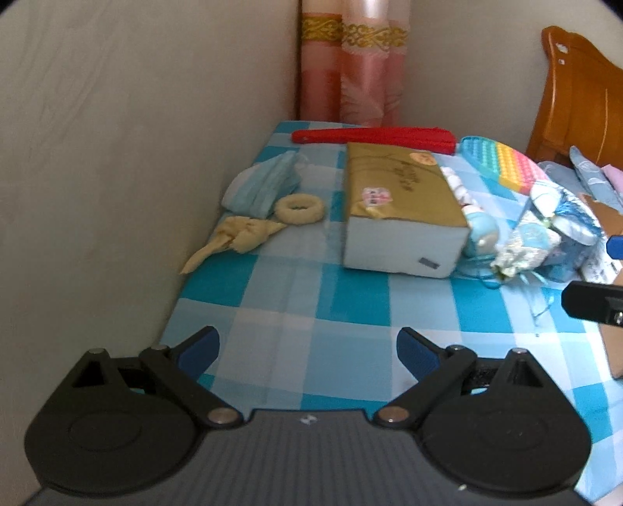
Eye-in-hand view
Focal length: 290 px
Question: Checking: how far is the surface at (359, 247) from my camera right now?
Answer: Roughly 219 millimetres.

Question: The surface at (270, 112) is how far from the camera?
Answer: 425 millimetres or so.

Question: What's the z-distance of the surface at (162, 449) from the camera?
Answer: Somewhere near 46 millimetres.

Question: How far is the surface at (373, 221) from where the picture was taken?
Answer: It's roughly 200 millimetres from the lens.

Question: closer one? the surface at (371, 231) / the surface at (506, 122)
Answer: The surface at (371, 231), I think.

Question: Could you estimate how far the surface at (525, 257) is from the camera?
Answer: It's roughly 209 millimetres from the lens.

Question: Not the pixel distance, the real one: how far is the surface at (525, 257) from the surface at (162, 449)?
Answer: 283 millimetres

